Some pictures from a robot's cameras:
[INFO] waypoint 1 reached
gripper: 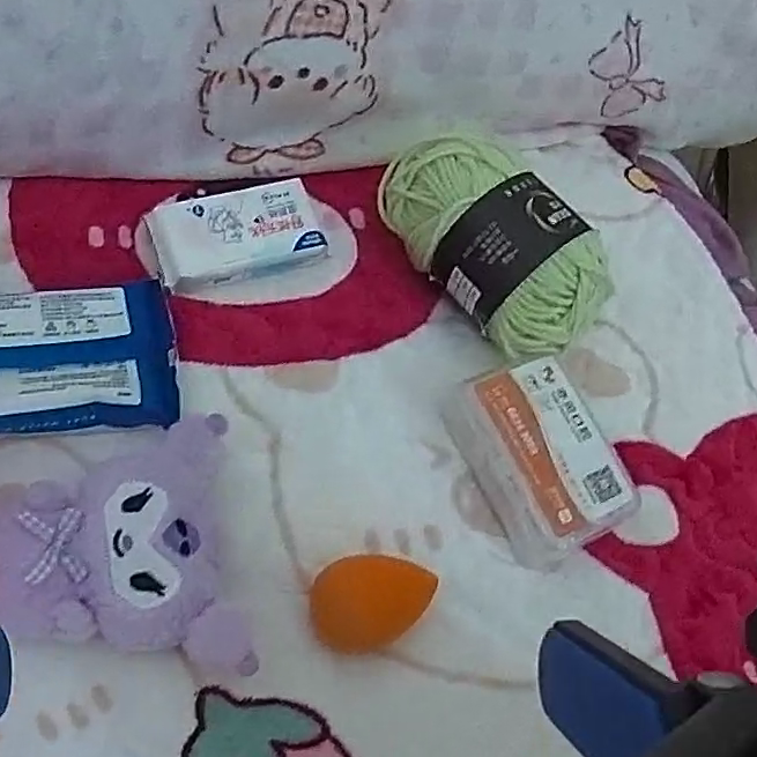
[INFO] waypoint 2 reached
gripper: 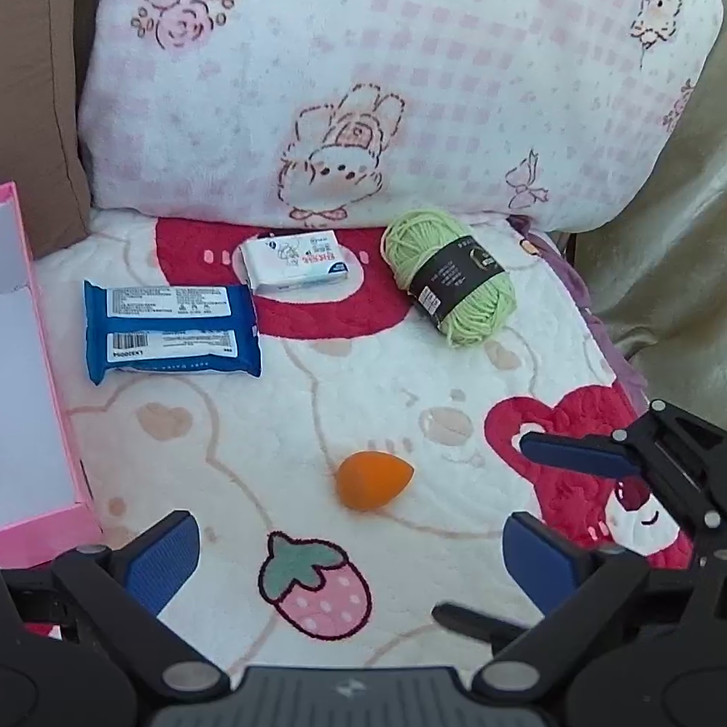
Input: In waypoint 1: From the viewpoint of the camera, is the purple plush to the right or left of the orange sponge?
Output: Left
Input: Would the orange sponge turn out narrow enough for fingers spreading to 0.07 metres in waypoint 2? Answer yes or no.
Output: Yes
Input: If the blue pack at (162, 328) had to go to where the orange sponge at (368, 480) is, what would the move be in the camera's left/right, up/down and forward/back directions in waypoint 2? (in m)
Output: Right 0.142 metres, down 0.101 metres, back 0.006 metres
